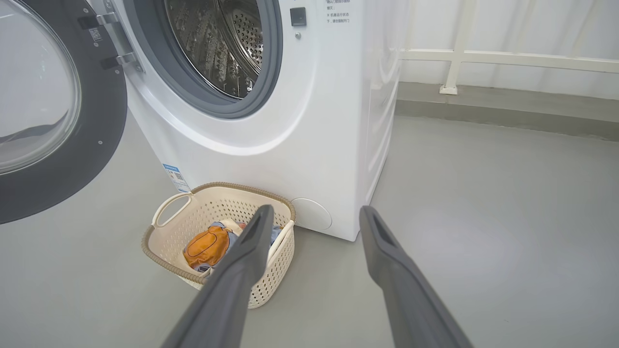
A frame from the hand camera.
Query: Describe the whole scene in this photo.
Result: A white front-loading washing machine stands on a smooth grey floor with its door wide open. A beige basket holding a few clothes, including an orange one, sits in front of it, and two dark gripper fingers reach in from the bottom. A white railing runs along a low ledge in the background.
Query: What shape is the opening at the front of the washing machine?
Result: The opening is round.
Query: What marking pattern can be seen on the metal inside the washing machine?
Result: The metal inside is dotted with many small holes.
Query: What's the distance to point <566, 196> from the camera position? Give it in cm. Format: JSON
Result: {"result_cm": 64.4}
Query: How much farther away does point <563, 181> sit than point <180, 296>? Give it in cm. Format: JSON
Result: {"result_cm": 14.9}
